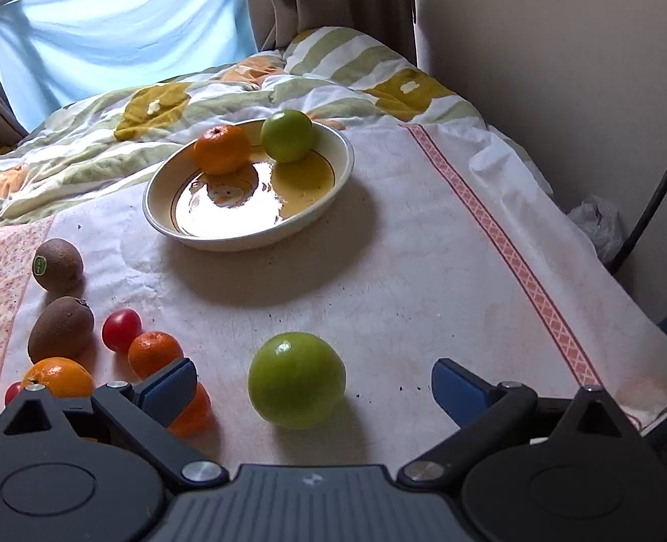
(1) Work out how far the spot at pixel (61, 383) is from the camera's viewpoint. Round it. Tell me briefly.
Solution: The depth is 0.19 m.
(2) Find the depth of the spot at pixel (256, 183). Round it. Tell me briefly.
Solution: About 0.36 m from the camera.
(3) Find the depth of the spot at pixel (181, 35). Round it. Tell me briefly.
Solution: It's roughly 1.22 m from the lens.
